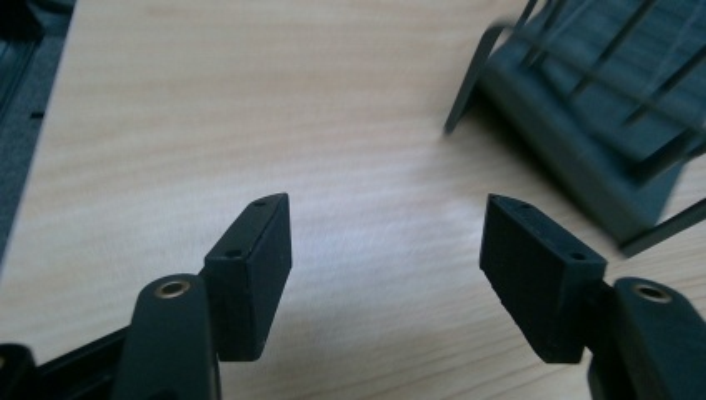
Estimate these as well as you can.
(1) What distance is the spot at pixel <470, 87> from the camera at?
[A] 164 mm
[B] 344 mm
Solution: [A]
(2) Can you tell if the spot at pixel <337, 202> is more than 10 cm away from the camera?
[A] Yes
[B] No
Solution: [A]
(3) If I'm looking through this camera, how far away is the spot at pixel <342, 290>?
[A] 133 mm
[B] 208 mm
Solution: [A]
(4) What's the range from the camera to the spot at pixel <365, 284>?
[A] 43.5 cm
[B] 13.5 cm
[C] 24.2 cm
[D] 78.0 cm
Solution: [B]
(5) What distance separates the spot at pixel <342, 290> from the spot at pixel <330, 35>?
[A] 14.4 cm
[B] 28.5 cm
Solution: [A]
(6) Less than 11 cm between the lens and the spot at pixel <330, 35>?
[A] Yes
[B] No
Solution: [B]
